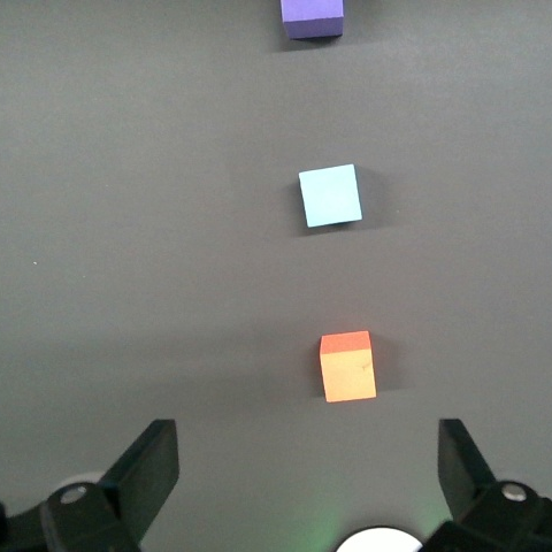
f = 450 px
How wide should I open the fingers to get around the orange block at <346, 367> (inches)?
2.4 in

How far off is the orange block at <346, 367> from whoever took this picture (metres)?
0.521 m

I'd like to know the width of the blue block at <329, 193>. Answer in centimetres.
6.0 cm

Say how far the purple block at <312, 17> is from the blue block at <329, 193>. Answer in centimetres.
17.2 cm

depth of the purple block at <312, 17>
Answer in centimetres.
43.5 cm

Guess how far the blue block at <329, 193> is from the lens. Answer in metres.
0.471 m

